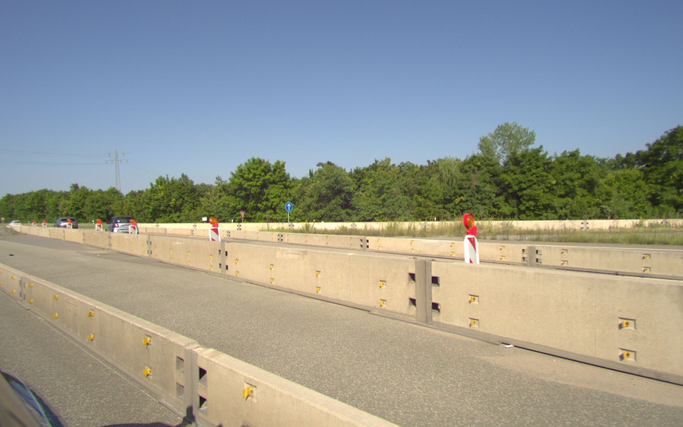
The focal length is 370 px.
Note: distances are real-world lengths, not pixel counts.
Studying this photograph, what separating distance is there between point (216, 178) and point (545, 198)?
5018 cm

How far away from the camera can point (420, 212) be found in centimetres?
4070

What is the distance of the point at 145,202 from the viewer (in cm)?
6124

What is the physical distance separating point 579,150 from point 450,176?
557 inches

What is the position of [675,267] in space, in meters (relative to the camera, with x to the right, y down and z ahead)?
(6.45, 1.02, 7.40)

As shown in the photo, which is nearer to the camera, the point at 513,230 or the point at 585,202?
the point at 513,230

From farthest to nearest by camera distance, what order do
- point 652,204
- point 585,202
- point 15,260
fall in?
point 652,204, point 585,202, point 15,260

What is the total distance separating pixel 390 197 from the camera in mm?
45157

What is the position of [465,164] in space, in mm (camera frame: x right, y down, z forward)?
(14477, -5580, 44236)

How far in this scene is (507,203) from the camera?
41228 millimetres

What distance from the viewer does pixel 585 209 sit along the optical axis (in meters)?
39.1

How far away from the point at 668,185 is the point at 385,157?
37310 millimetres

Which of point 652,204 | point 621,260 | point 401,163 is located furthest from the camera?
point 401,163

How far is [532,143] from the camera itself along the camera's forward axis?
4449cm

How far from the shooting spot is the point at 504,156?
4719 cm

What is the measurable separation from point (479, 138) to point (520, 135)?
4731 millimetres

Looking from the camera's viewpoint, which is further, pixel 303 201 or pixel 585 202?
pixel 303 201

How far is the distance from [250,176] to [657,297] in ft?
150

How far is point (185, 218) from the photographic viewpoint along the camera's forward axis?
55.7 m

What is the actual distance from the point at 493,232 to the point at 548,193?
2147 centimetres

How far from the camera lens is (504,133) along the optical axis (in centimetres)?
4612

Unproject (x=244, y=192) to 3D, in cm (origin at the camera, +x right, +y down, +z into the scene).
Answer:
(-1261, -264, 4805)
